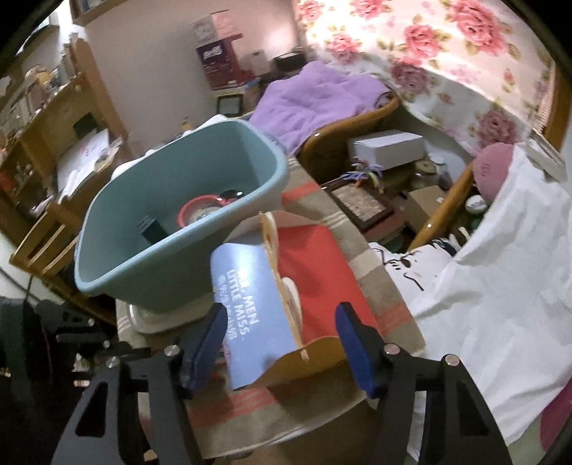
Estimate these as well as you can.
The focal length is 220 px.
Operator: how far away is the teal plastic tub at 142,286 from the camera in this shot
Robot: It's roughly 0.235 metres from the lens.
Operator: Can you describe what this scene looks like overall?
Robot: It is a cluttered room seen at a tilt, with a round table covered by a striped cloth. A plastic tub and a blue and red item with tan edges are on the table, and dark gripper fingers reach in from the bottom. Behind it are wooden chairs, a purple cloth, assorted boxes and a floral fabric.
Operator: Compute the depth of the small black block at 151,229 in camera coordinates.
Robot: That's 0.346 metres.
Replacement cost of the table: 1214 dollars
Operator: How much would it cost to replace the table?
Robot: Replacing the table would cost 1214 dollars.
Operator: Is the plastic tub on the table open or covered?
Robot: Open at the top
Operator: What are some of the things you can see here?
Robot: I can see a blue-green tub, a striped tablecloth, a purple cloth, wooden chairs, a floral fabric, a white cloth and some boxes.
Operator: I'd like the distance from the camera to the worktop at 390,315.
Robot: The depth is 0.266 metres.
